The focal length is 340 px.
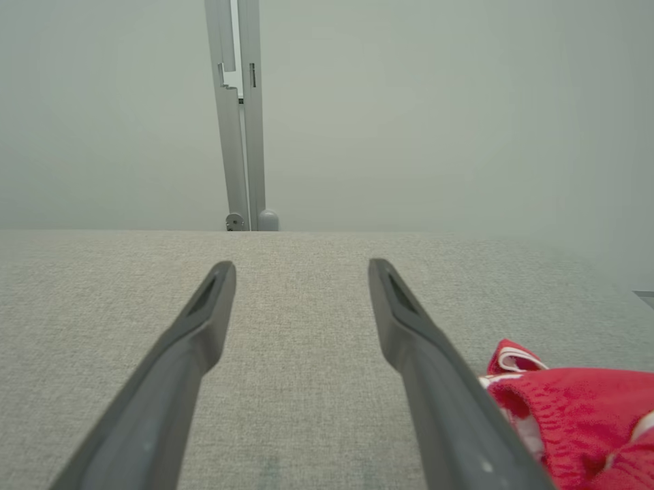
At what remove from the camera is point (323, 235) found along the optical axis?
381 millimetres

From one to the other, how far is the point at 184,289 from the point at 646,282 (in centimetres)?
99.0

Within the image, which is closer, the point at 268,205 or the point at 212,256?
the point at 212,256

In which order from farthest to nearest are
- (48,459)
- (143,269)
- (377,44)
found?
(377,44), (143,269), (48,459)

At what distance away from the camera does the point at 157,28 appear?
47.3 cm

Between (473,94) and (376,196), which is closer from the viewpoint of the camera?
(473,94)

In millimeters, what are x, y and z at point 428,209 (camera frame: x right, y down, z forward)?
(194, -69, 674)

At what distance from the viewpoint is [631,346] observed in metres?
0.268

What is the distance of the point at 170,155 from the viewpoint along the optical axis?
579mm

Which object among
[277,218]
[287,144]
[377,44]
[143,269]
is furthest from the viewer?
[277,218]

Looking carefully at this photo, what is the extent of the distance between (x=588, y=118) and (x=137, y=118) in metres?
0.763

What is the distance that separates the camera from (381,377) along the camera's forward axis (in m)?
0.216

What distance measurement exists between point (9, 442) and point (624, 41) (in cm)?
83.8

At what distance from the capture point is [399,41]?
51.8 cm

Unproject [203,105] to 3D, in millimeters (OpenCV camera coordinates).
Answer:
(-206, -233, 541)

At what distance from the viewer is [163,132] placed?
55.5 centimetres

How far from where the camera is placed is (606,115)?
1.957 feet

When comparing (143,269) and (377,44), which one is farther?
(377,44)

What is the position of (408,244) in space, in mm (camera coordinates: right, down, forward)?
(86, 0, 370)

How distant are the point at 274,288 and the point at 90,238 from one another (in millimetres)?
221

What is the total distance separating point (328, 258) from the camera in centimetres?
32.9

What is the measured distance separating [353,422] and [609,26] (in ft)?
2.218

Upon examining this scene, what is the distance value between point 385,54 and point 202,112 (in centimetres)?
30.8
